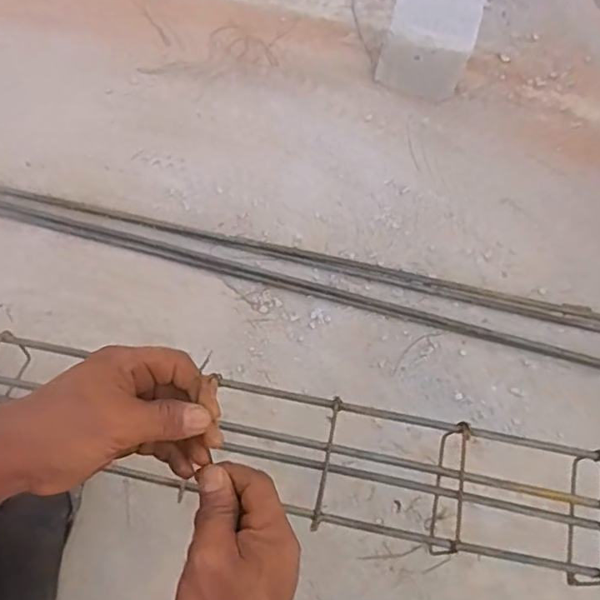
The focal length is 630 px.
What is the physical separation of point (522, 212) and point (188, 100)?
584 mm

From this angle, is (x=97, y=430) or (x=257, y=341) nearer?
(x=97, y=430)

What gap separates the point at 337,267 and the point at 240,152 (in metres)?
0.259

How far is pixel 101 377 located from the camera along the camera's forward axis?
359mm

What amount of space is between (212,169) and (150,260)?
0.195 m

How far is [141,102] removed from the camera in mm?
1108

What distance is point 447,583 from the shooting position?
0.802 meters

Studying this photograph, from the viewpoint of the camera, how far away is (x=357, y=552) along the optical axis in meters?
0.798

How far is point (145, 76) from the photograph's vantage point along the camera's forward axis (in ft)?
3.686

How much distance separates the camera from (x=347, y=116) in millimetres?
1130

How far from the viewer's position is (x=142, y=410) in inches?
14.23

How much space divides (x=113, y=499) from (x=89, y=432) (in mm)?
497

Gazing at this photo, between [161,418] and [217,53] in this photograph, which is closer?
[161,418]

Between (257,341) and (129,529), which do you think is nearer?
(129,529)

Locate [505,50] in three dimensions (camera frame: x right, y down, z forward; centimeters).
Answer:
(36.5, -44.3, 121.8)

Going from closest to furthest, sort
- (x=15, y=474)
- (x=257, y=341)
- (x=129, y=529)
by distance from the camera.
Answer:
(x=15, y=474) → (x=129, y=529) → (x=257, y=341)

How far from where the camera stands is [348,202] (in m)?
1.037

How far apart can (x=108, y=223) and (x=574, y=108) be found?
0.822 meters

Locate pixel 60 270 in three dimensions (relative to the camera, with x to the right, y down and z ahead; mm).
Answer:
(-362, -44, 937)

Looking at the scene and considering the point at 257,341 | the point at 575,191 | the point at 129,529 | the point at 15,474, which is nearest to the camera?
the point at 15,474

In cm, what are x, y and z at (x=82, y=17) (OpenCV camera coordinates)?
(-39.3, -50.2, 116.1)

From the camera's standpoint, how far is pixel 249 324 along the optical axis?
0.924 metres

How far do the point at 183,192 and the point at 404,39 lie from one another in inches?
16.61
